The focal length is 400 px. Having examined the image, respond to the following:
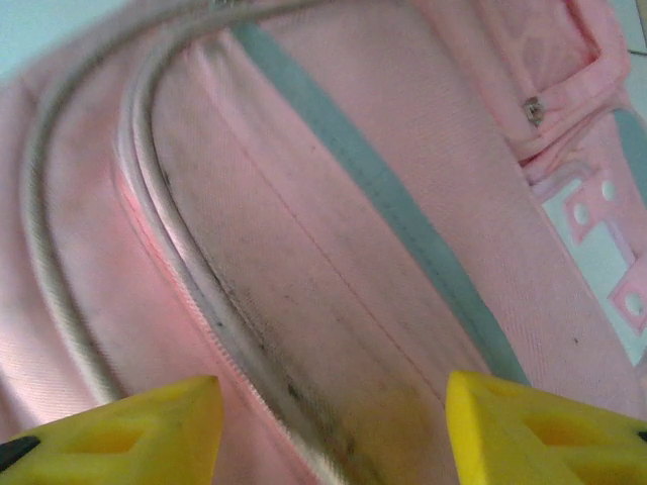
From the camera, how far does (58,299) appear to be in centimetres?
10.5

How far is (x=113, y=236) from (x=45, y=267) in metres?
0.02

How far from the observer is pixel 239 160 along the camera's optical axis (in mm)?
120

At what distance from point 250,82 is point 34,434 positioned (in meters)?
0.11

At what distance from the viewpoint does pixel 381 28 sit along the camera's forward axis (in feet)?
0.50

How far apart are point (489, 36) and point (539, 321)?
0.442 feet

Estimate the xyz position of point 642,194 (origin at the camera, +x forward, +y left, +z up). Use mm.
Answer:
(254, -205, 34)

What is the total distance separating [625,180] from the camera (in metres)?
0.24

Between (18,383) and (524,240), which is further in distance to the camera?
(524,240)

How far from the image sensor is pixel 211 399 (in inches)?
3.43

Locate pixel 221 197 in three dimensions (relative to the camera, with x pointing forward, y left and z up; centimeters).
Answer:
(11.5, 2.9, 1.4)

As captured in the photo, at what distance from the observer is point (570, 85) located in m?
0.23

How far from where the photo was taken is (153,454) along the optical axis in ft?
0.20

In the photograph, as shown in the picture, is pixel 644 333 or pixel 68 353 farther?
pixel 644 333

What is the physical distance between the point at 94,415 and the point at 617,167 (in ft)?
0.95

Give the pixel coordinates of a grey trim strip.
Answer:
(374, 182)

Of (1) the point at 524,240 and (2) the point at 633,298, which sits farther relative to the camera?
(2) the point at 633,298

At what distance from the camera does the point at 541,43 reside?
21.8 cm
